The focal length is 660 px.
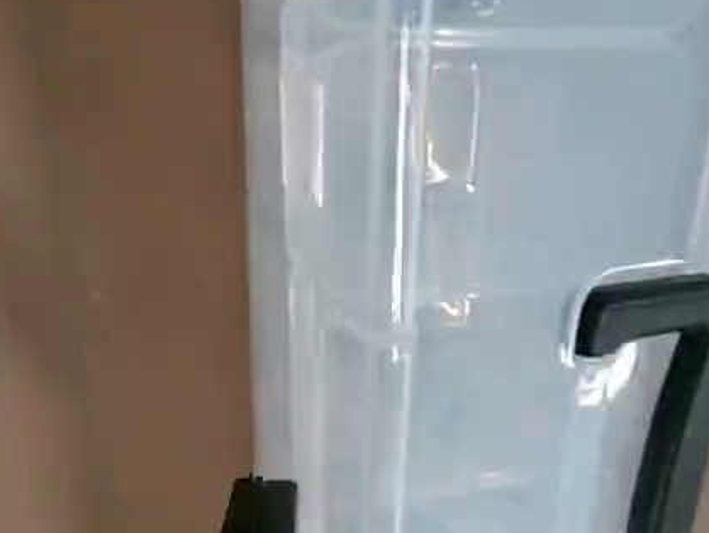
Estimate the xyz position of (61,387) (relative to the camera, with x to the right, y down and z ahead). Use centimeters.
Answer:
(-10.6, 4.4, 23.0)

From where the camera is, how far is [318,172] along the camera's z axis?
223 millimetres

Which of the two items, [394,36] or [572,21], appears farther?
[572,21]

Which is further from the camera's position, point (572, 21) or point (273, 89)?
point (572, 21)

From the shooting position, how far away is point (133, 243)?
222 millimetres

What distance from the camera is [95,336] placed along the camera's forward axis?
0.228m

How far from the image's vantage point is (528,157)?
0.249 meters

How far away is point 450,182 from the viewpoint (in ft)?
0.781

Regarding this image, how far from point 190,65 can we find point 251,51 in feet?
0.067

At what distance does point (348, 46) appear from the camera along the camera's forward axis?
0.699ft

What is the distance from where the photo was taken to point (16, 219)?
20.8cm

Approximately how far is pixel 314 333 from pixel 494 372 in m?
0.080

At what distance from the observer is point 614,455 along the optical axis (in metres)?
0.305

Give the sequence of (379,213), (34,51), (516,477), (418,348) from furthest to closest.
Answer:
1. (516,477)
2. (418,348)
3. (379,213)
4. (34,51)

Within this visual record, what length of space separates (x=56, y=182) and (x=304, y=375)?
0.109 meters

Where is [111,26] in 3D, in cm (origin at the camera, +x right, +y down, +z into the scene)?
(-7.6, -7.5, 20.0)

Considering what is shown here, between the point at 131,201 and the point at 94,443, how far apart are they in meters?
0.095

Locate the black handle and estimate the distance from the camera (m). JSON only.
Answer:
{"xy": [658, 430], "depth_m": 0.158}
